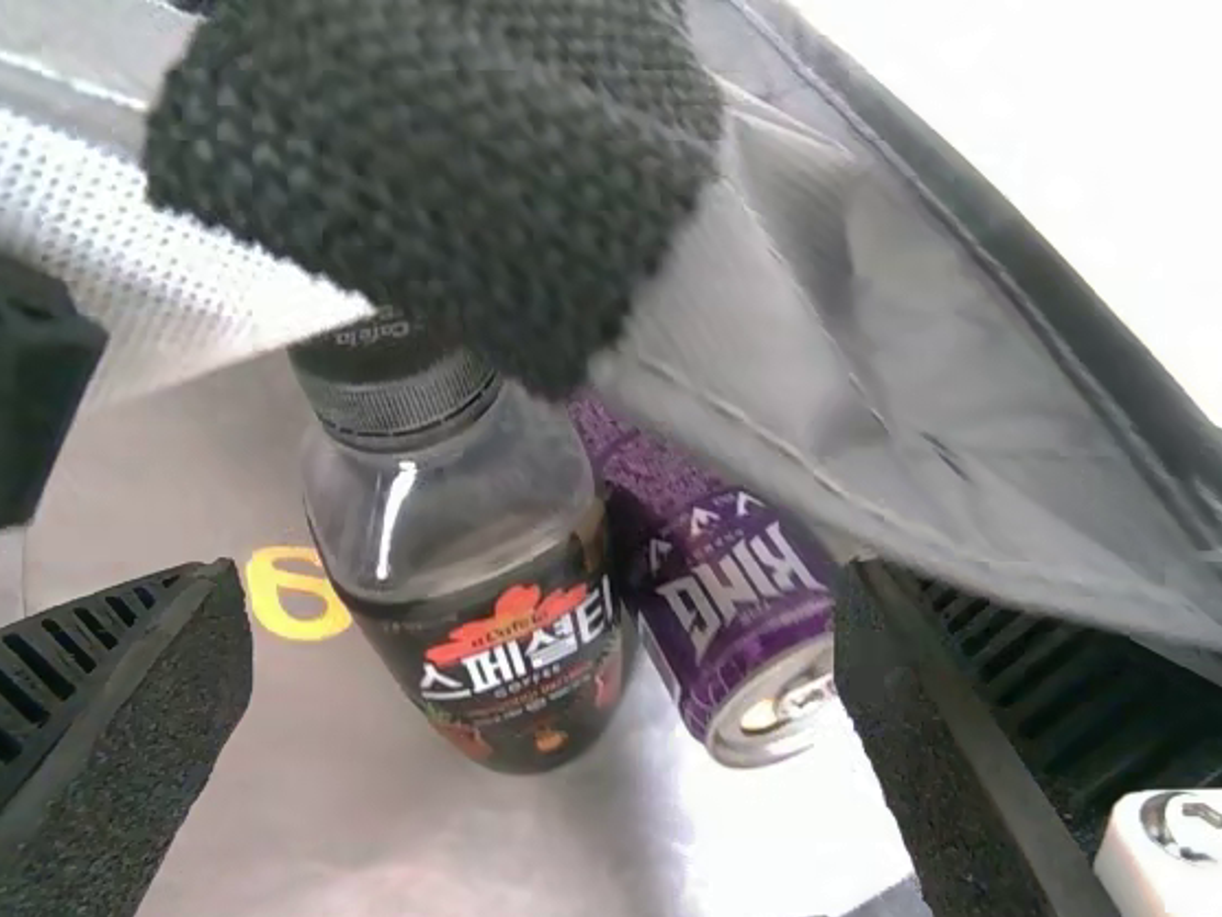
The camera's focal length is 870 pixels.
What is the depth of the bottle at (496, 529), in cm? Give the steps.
Actual span ≈ 6.6 cm
Edge pixels: (333, 589), (599, 492)
Span in pixels = √((599 − 333)² + (589 − 492)²) = 283 px
Depth = focal length × actual span ÷ span in pixels = 870 × 6.6 ÷ 283 = 20.3 cm
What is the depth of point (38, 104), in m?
0.08
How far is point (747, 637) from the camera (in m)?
0.21
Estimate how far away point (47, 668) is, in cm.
8.7
